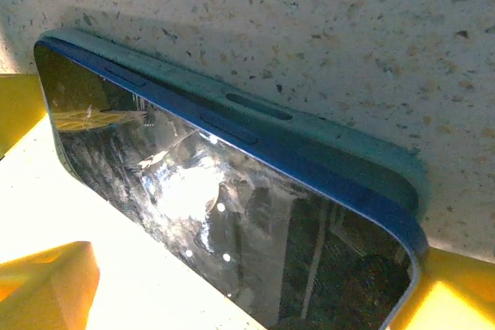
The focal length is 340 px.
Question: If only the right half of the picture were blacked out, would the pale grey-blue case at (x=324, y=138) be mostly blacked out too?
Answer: yes

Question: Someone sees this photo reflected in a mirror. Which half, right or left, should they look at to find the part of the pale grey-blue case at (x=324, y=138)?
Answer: left

